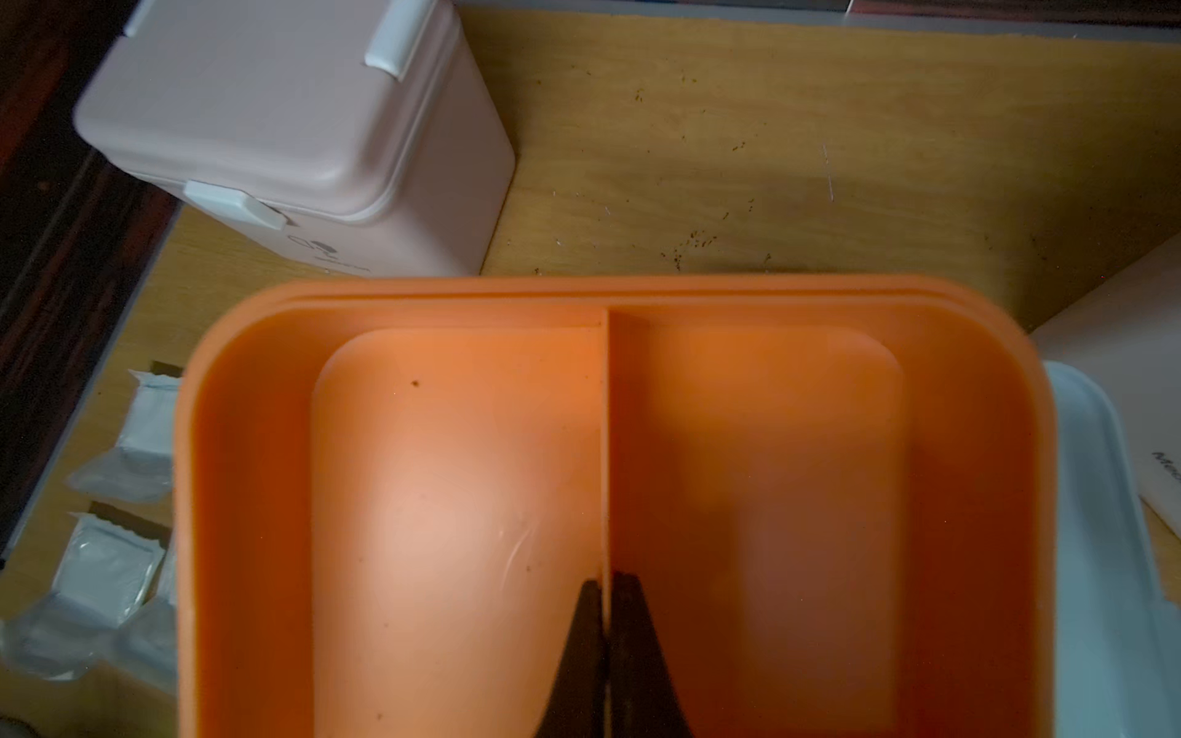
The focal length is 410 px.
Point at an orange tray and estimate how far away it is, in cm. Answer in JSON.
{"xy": [781, 444], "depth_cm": 11.4}
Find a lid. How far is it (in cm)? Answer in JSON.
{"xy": [268, 98], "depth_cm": 23.6}
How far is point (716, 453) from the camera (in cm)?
11.5
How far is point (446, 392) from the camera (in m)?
0.114
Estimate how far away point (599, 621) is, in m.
0.081
